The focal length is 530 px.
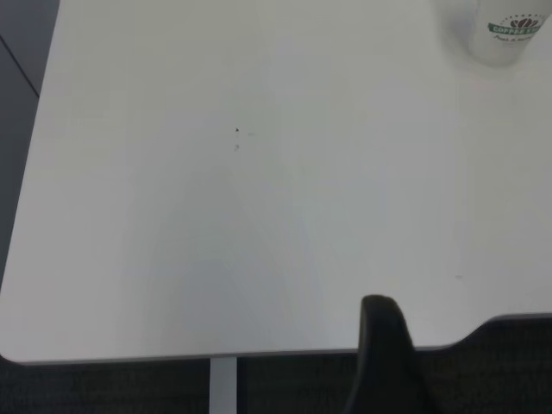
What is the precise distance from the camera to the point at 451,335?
0.465 m

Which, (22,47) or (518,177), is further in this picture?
(22,47)

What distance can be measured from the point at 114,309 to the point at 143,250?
6.1 centimetres

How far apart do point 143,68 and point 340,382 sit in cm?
95.9

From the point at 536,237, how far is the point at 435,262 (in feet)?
0.328

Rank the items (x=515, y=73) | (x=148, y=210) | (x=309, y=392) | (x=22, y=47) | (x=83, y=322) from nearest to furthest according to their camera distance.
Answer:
(x=83, y=322) → (x=148, y=210) → (x=515, y=73) → (x=22, y=47) → (x=309, y=392)

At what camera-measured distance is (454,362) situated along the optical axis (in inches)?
51.53

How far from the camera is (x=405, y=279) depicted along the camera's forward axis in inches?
19.24

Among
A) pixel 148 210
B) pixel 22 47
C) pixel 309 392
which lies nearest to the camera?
pixel 148 210

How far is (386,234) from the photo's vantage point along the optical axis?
1.674ft

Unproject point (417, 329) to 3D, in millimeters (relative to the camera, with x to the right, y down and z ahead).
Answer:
(119, 102, 468)

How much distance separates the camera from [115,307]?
48.2 centimetres

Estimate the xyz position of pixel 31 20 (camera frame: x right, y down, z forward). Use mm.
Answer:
(-415, -321, 885)

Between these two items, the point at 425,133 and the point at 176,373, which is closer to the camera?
the point at 425,133

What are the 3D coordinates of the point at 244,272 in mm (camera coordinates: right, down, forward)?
(-35, 55, 495)

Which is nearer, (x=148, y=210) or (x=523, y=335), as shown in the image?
(x=148, y=210)

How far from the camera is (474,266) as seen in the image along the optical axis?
0.493 meters

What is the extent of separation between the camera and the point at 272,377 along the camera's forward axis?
131.6 centimetres

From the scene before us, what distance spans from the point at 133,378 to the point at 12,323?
36.47 inches

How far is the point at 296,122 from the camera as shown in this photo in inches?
22.51

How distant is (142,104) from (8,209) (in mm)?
464

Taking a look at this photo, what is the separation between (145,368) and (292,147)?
98.2 cm

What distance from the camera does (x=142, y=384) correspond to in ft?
4.365
